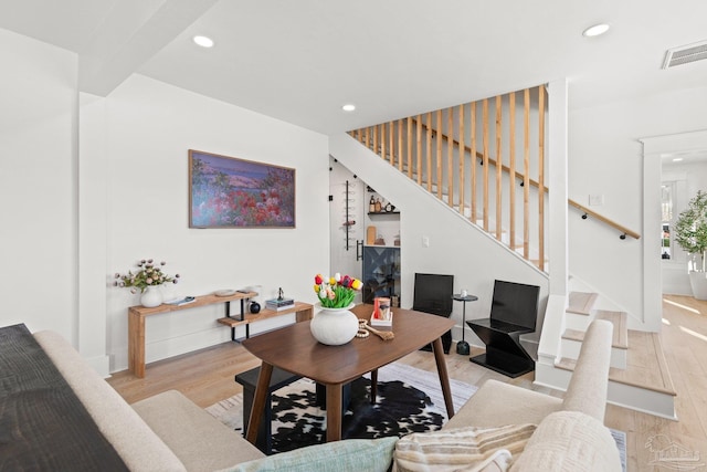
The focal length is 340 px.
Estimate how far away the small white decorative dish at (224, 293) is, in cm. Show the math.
Endpoints: (213, 293), (235, 292)
Actual size ≈ 23.4 cm
Size in pixels = sqrt((235 - 213)^2 + (293 - 292)^2) = 22 px
Distance from the camera = focal length * actual size / size in pixels = 340 * 23.4 / 22 = 361.6 cm
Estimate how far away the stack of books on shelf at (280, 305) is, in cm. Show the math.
Endpoints: (265, 305), (294, 304)
Actual size ≈ 33.6 cm
Size in pixels = sqrt((294 - 265)^2 + (305 - 304)^2) = 29 px
Distance from the camera = focal length * actual size / size in pixels = 340 * 33.6 / 29 = 393.9 cm
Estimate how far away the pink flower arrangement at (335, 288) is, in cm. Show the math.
Endpoints: (313, 286), (363, 286)
Actual size ≈ 27.1 cm
Size in pixels = 363 - 313 = 50 px
Distance from the camera = focal length * actual size / size in pixels = 340 * 27.1 / 50 = 184.3 cm
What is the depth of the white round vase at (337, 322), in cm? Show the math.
Endpoints: (310, 325), (359, 325)
Actual size ≈ 25.8 cm
Size in pixels = 359 - 310 = 49 px
Distance from the camera = focal length * actual size / size in pixels = 340 * 25.8 / 49 = 179.0 cm
